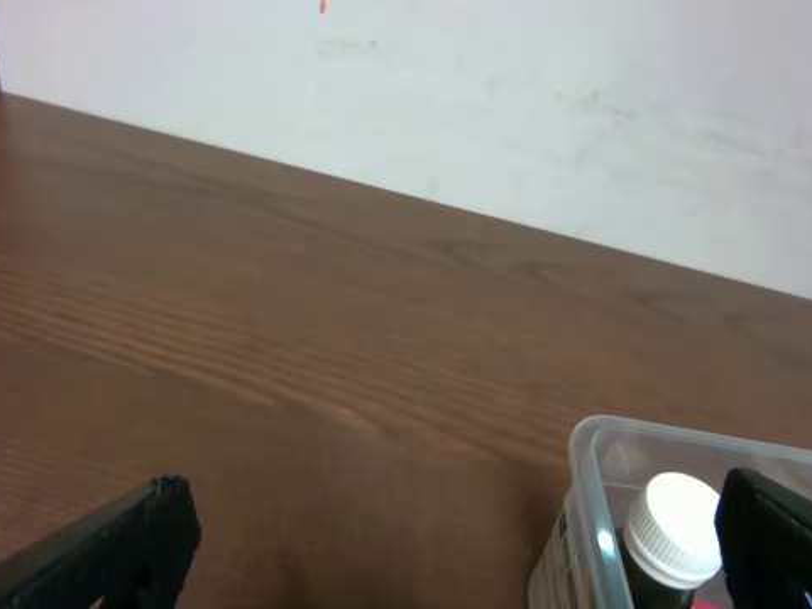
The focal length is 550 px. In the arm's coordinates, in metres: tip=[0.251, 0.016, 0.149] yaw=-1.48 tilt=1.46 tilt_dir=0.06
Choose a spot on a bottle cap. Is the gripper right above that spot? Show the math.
Bottle cap: at (680, 520)
Going straight down, the gripper lands: below the image
Offset right in the image ≈ 0.086 m
Offset up in the image ≈ 0.042 m
Image right, in the arm's axes = (cos(yaw), sin(yaw)) = (cos(-1.48), sin(-1.48)) = (0.091, -0.996)
Image up, in the arm's axes = (-sin(yaw), cos(yaw)) = (0.996, 0.091)
Move = offset right · image right + offset up · image up = 0.086 · (0.091, -0.996) + 0.042 · (0.996, 0.091) = (0.050, -0.082) m
Goal = tip + move = (0.251, 0.016) + (0.050, -0.082) = (0.301, -0.066) m
Distance to move = √(0.050² + (-0.082)²) = 0.096 m
Lined up (within 0.02 m)? 0.096 ≥ 0.02, so no
